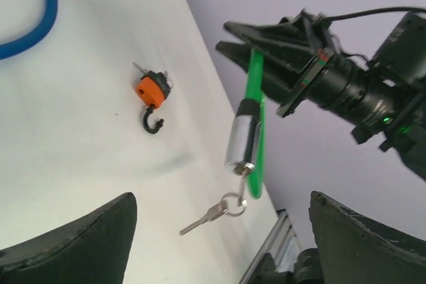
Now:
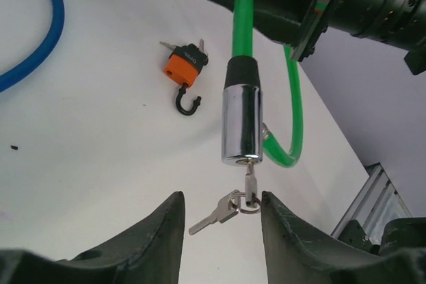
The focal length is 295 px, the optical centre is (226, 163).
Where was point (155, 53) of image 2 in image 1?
[128, 71]
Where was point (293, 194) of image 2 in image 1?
[225, 222]
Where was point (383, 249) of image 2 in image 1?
[300, 273]
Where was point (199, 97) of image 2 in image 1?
[162, 120]
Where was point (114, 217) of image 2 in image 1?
[80, 213]
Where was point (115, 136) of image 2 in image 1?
[89, 136]
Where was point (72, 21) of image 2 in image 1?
[62, 20]
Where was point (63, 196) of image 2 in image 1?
[34, 181]
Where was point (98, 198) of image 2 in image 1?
[67, 191]
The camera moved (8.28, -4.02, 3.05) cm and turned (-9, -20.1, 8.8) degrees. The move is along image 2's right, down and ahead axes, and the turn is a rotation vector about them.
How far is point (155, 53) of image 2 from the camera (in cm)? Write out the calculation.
In image 1: (128, 71)
Lens distortion: small
Without the rotation = (128, 71) rotated by (9, 20.1, -8.8) degrees = (216, 33)
Shift in x = 216 - 155 = 61 px
Pixels from centre = 216 - 226 = -10 px
Depth = (focal length * move right - pixels from centre * move ahead) / shift = (295 * 8.28 - (-10) * 3.05) / 61 = (2442.6 - (-30.5)) / 61 = 2473.1 / 61 = 40.5 cm
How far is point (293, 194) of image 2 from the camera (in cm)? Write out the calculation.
In image 1: (225, 222)
Lens distortion: small
Without the rotation = (225, 222) rotated by (9, 20.1, -8.8) degrees = (338, 168)
Shift in x = 338 - 293 = 45 px
Pixels from centre = 338 - 226 = 112 px
Depth = (focal length * move right - pixels from centre * move ahead) / shift = (295 * 8.28 - 112 * 3.05) / 45 = (2442.6 - 341.6) / 45 = 2101 / 45 = 46.7 cm
